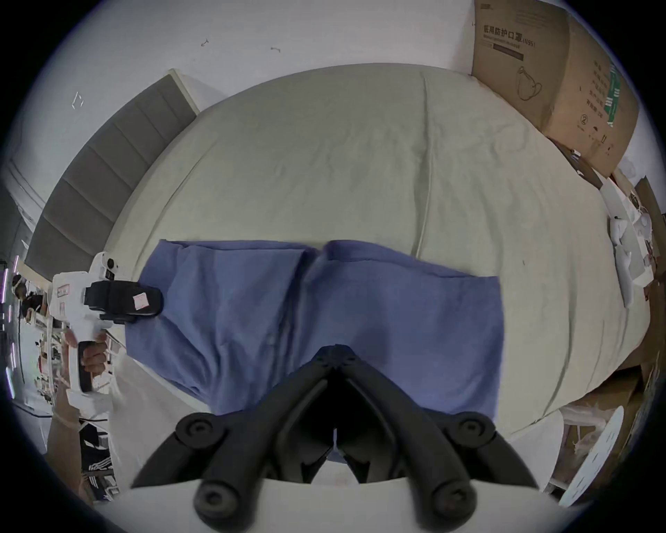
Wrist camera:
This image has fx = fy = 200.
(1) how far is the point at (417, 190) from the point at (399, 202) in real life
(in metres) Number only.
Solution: 0.031
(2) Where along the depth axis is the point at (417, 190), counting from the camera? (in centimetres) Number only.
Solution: 20.4
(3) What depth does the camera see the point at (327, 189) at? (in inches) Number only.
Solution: 8.9
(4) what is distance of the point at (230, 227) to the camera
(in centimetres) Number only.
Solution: 23.5
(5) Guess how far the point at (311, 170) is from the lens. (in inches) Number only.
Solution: 9.8
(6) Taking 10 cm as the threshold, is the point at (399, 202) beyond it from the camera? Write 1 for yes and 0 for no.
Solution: 1
